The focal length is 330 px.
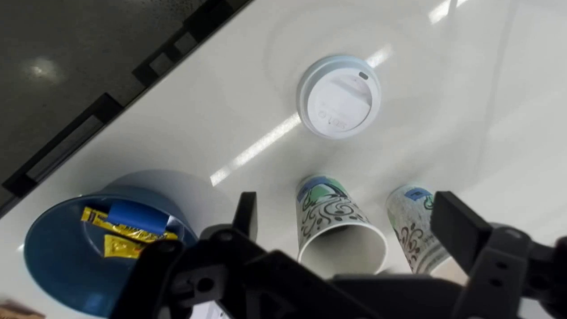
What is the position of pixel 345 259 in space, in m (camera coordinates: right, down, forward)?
(0.067, 0.108, 0.354)

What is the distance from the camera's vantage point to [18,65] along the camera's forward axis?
108.9 centimetres

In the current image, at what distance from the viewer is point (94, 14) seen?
1.04 m

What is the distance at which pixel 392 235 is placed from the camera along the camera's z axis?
46.1 centimetres

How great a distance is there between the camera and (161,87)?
13.06 inches

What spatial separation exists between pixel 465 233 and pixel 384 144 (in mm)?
268

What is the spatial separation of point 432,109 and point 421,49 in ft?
0.24

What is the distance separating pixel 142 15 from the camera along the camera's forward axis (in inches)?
41.70

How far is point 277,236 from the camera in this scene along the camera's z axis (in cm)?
43.9

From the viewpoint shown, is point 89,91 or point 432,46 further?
point 89,91

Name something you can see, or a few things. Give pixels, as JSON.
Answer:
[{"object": "single paper cup", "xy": [341, 227]}]

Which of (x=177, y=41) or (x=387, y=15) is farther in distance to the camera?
(x=177, y=41)

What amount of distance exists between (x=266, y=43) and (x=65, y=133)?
33.1 centimetres

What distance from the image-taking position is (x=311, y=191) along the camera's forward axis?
14.34 inches

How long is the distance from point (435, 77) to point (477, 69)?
4.7cm

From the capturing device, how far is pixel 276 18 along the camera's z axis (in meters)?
0.31

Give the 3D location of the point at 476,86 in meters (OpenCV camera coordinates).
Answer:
(0.215, -0.081, 0.366)

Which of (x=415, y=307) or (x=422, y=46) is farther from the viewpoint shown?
(x=422, y=46)
